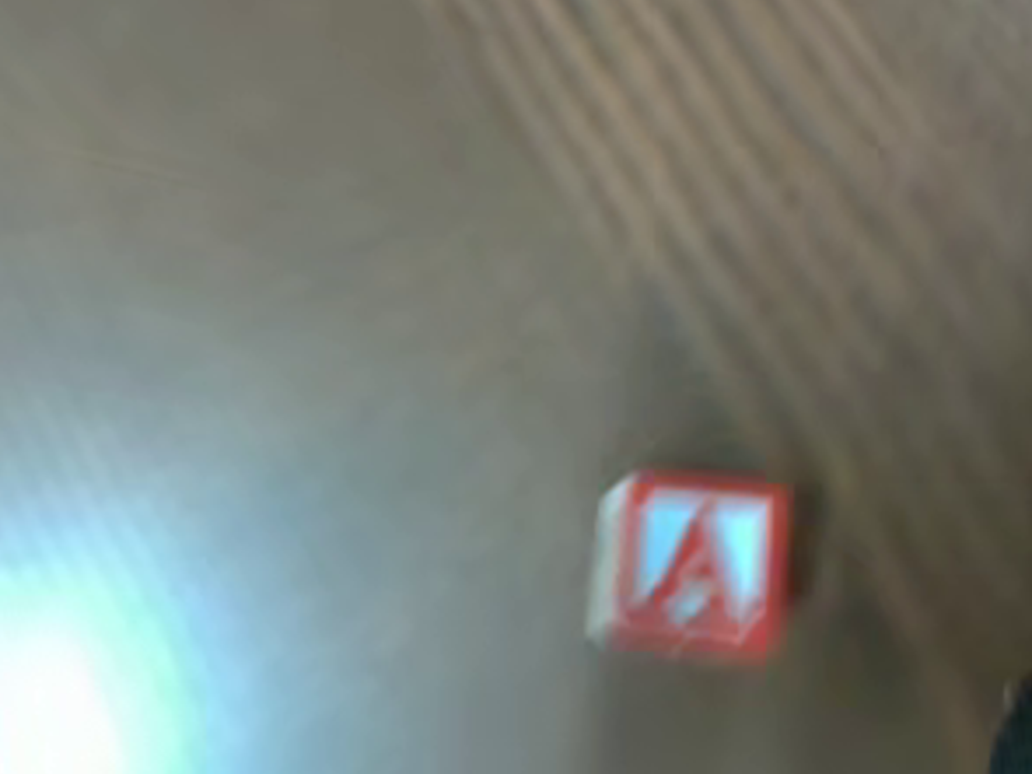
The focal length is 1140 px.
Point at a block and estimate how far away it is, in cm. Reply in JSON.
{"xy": [690, 569], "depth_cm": 20.9}
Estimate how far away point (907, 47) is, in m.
0.26
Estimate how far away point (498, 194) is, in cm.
25.8
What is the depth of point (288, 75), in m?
0.27
